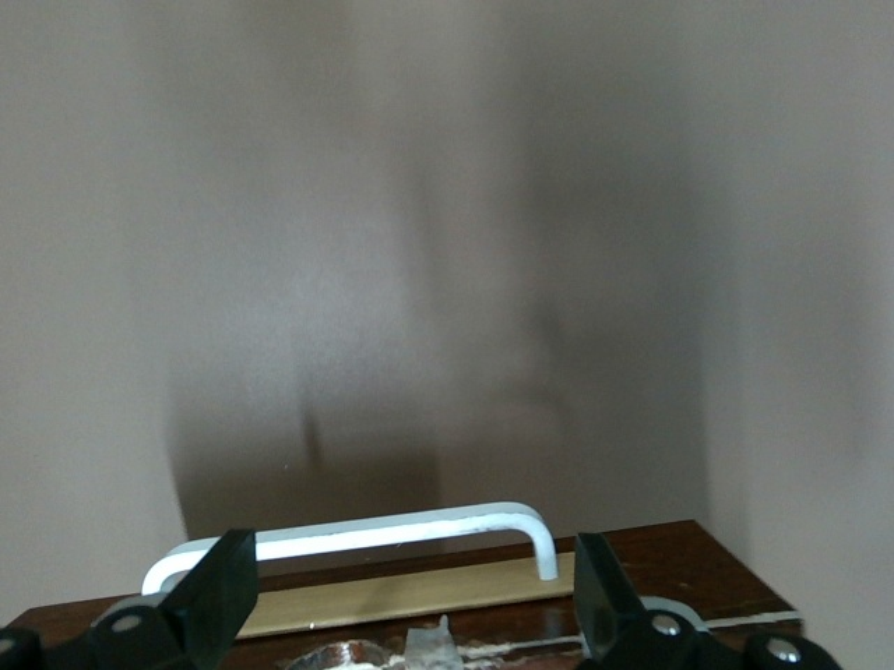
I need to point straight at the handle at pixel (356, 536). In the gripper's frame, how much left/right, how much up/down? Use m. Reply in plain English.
The in-plane displacement from the gripper axis to the handle at pixel (356, 536) amounts to 0.028 m left and 0.023 m down.
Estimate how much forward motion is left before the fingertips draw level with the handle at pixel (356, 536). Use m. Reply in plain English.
The gripper's remaining advance to be level with the handle at pixel (356, 536) is 0.055 m.
